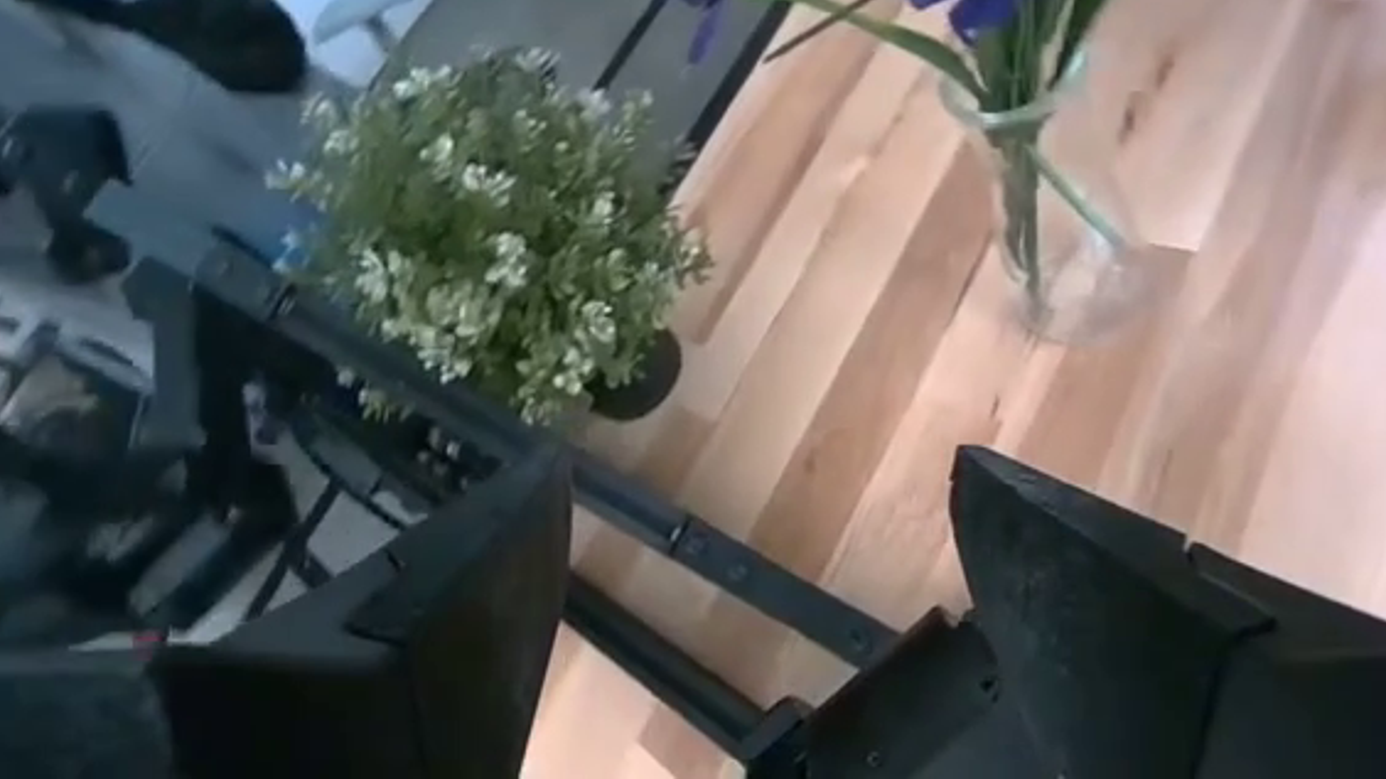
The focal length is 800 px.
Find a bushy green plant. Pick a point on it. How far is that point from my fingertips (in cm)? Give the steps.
Where the fingertips would meet: at (775, 471), depth ~ 10.9 cm
Bushy green plant: at (500, 246), depth ~ 30.5 cm
Forward = object depth - fingertip depth = 30.5 - 10.9 = 19.6 cm
Right of the fingertips ~ -8.7 cm
Down from the fingertips ~ -5.3 cm
Distance = sqrt(forward**2 + right**2 + down**2) = sqrt(19.6**2 + (-8.7)**2 + (-5.3)**2) = 22.1 cm
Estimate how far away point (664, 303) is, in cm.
33.6
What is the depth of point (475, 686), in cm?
7.0
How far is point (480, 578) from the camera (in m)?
0.071
